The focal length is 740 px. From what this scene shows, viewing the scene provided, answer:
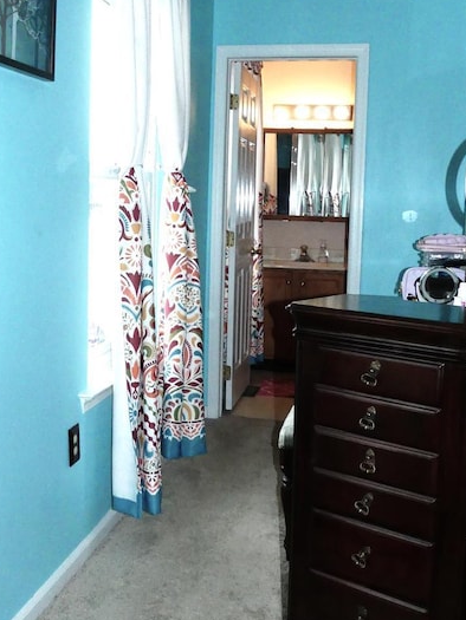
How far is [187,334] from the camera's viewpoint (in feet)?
10.9

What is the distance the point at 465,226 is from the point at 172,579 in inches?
99.7

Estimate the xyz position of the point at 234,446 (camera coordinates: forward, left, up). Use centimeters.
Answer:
(395, -1, -72)

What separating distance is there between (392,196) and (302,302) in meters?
2.61

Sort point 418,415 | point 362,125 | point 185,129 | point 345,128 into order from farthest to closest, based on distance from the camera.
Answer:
point 345,128
point 362,125
point 185,129
point 418,415

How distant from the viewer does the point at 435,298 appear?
249 centimetres

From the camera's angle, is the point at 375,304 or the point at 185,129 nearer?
the point at 375,304

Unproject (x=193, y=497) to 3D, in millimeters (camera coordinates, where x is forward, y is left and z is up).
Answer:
(3253, 172, -807)

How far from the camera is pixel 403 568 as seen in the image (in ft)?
5.63

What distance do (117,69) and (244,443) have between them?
2167 millimetres

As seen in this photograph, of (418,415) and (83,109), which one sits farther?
(83,109)

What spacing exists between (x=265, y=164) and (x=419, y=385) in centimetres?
451

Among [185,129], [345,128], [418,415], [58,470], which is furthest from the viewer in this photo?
[345,128]

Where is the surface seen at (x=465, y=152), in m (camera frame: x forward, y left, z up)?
(4.08, -1.28, 0.87)

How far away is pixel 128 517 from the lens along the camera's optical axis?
3008 millimetres

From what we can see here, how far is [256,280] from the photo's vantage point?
5.33 metres

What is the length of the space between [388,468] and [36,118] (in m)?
1.37

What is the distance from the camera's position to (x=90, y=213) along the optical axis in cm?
262

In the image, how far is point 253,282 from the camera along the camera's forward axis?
5.28 metres

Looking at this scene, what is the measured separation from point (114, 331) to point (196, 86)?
5.83 ft

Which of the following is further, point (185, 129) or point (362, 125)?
point (362, 125)

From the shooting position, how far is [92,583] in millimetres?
2508

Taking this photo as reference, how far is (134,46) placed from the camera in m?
2.62
